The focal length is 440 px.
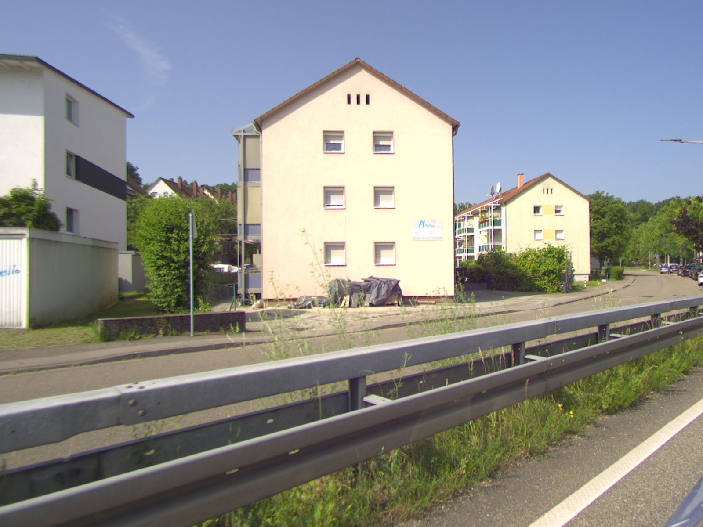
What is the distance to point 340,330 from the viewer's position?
12.3 m

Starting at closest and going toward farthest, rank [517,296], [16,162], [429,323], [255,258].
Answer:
[429,323]
[16,162]
[517,296]
[255,258]

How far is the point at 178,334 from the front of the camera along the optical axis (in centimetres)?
1096

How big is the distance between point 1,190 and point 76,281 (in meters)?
10.8

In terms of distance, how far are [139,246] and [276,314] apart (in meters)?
5.39

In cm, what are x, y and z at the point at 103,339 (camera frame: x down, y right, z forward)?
(163, -552, 999)

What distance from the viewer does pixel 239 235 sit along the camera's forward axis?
72.8 feet

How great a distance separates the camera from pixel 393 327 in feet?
43.6

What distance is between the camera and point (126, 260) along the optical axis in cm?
2119

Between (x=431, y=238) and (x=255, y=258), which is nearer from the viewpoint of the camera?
(x=431, y=238)

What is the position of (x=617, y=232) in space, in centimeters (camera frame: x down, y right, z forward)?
(-450, 4089, 6519)

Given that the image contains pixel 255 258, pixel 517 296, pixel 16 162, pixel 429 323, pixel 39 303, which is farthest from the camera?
pixel 255 258

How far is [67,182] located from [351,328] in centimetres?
1860

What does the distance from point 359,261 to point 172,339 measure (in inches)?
463

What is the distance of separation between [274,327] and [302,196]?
9083mm

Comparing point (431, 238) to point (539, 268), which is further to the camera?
point (539, 268)

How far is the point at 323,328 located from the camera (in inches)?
511

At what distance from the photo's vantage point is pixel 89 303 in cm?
1444

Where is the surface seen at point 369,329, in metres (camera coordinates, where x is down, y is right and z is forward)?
(1.83, 0.55, 12.65)

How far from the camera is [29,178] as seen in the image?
20.6 metres

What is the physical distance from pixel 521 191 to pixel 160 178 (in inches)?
2360

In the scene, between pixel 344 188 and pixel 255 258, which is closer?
pixel 344 188

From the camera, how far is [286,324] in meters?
13.9
